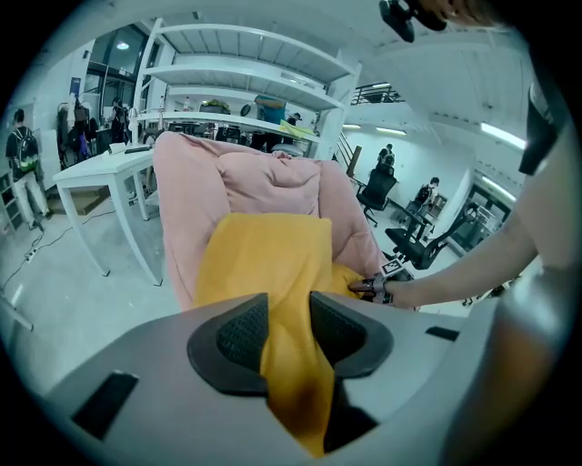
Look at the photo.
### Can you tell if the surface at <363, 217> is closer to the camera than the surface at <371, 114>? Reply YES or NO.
YES

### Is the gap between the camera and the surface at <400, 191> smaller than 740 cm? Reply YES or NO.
YES

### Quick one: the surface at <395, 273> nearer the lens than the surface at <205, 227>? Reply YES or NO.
NO

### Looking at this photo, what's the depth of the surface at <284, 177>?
Roughly 35.0 cm from the viewpoint.

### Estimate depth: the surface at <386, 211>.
The camera is 335.9 cm from the surface at <386, 211>.

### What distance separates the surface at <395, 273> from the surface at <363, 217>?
~26.9 cm

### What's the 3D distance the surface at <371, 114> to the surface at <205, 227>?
The distance is about 558.1 cm.

